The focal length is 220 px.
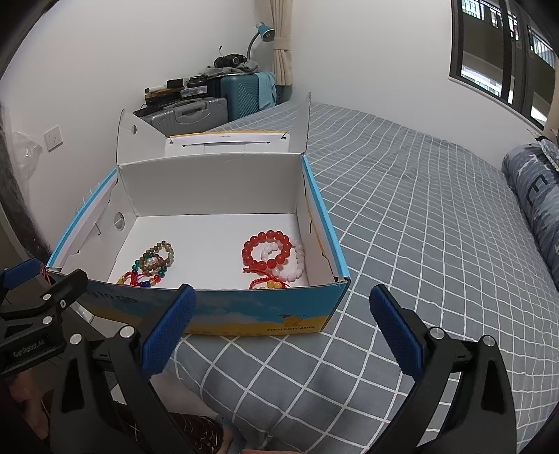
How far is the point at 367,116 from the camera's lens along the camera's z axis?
104.1cm

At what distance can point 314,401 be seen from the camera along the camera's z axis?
0.17m

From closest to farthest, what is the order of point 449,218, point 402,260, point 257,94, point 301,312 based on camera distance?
point 301,312
point 402,260
point 449,218
point 257,94

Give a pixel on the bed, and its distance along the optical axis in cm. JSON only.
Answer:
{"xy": [419, 217], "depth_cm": 44.0}

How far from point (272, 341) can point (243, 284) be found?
0.09 metres

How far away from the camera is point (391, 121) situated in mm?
1023

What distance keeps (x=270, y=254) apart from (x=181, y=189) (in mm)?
194

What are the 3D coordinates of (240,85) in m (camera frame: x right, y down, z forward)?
(-0.239, -0.758, 0.954)

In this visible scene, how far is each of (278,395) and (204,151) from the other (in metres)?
0.55

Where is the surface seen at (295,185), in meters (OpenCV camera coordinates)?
(0.018, -0.072, 0.361)

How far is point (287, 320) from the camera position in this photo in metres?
0.20

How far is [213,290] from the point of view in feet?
0.49

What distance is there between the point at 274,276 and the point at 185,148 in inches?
17.31

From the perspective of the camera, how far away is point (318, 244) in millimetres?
240

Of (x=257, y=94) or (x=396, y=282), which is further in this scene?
(x=257, y=94)

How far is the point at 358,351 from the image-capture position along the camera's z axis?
0.691ft

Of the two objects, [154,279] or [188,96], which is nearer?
[154,279]

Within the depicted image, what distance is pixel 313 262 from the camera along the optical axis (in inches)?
10.48
